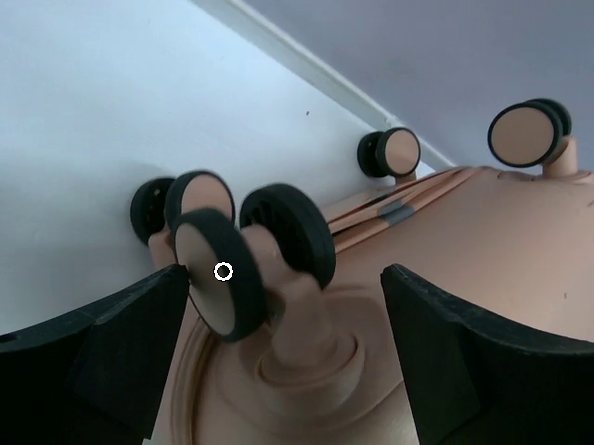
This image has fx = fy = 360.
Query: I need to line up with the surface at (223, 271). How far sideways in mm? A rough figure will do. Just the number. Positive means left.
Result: 22
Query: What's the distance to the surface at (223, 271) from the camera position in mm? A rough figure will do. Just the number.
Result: 132
